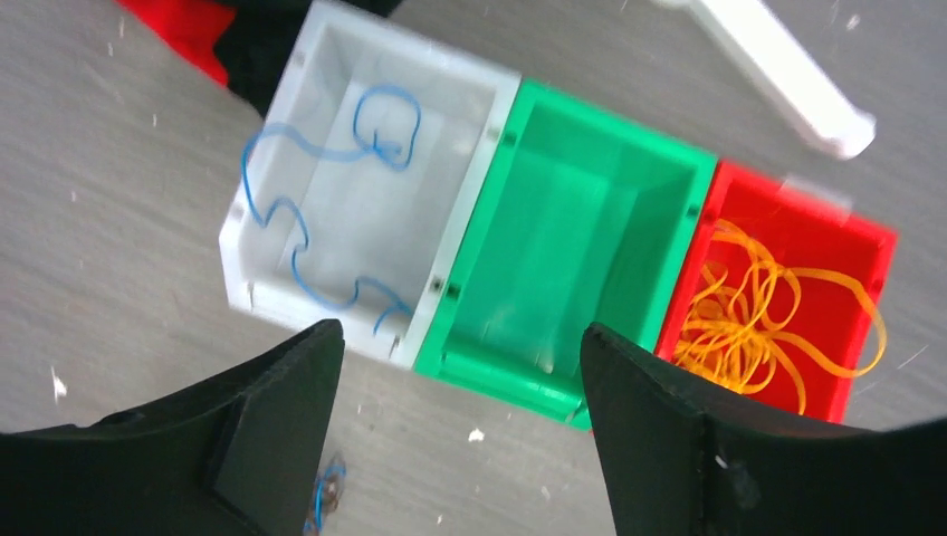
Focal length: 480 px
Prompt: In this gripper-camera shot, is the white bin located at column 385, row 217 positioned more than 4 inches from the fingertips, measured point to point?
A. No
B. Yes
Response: B

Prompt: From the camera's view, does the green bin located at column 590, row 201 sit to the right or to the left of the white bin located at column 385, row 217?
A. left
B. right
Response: B

